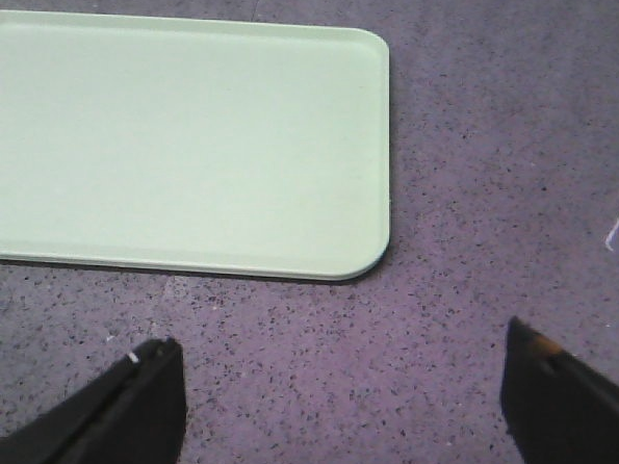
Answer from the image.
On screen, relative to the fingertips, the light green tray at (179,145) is higher.
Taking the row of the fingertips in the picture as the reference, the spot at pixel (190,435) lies below it.
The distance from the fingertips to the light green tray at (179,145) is 11.6 inches.
